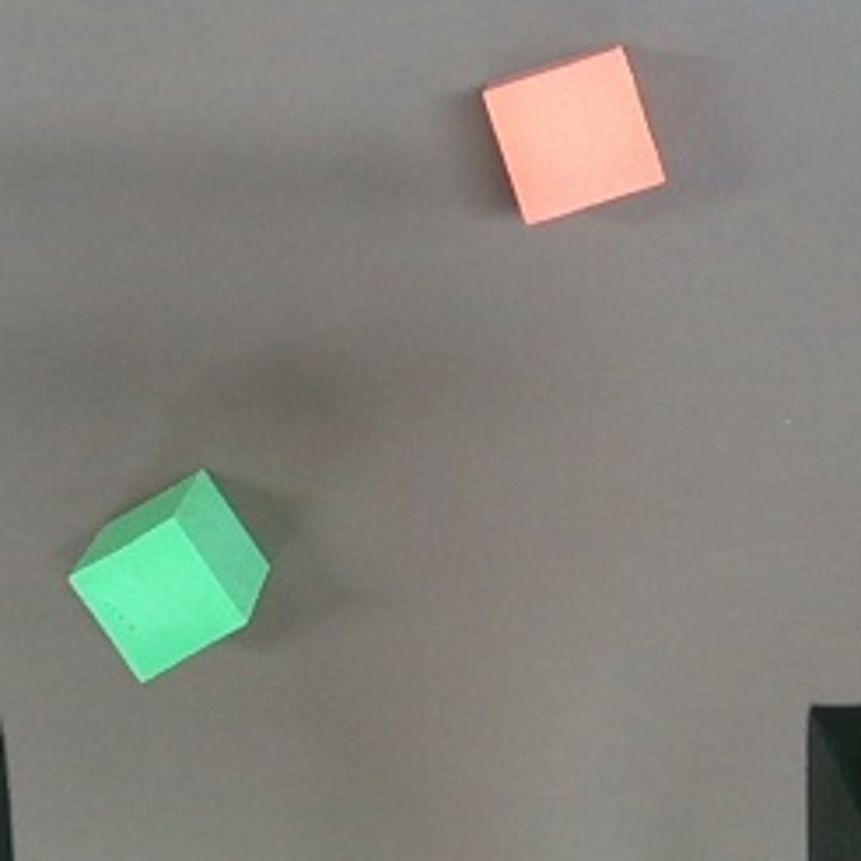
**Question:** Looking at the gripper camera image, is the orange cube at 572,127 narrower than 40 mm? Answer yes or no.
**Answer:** no

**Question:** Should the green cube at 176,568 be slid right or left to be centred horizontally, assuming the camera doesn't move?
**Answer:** right

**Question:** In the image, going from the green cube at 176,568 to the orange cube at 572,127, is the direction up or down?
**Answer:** up

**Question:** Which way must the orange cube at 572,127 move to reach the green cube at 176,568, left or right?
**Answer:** left

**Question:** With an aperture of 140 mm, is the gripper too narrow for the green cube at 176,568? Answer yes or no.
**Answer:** no

